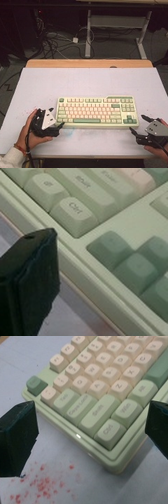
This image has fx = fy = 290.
Please report the distance between the lens and point (x=28, y=310).
0.079 metres
depth from camera for point (x=143, y=303)
0.141 metres
Need depth of point (x=113, y=187) from the camera.
0.178 metres
